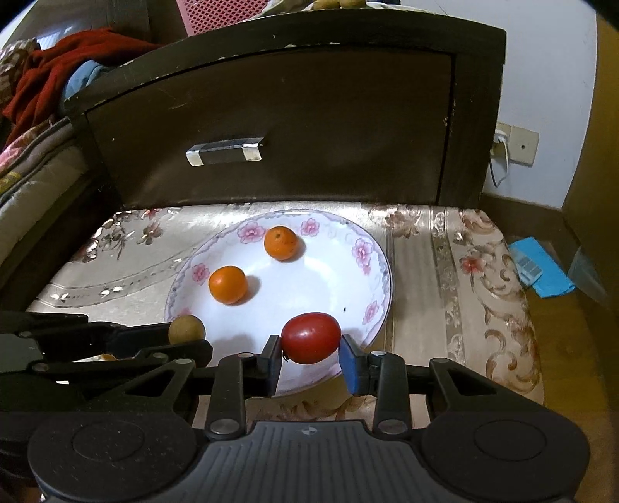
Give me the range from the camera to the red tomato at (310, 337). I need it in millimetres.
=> 133 millimetres, roughly.
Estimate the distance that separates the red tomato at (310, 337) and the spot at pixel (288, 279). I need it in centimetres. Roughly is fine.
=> approx 12 centimetres
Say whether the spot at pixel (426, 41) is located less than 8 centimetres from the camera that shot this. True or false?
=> False.
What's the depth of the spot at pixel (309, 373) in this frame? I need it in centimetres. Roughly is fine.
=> Approximately 18 centimetres.
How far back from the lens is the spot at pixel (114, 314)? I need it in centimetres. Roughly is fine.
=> 26 centimetres, roughly.
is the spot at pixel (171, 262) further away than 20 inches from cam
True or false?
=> False.
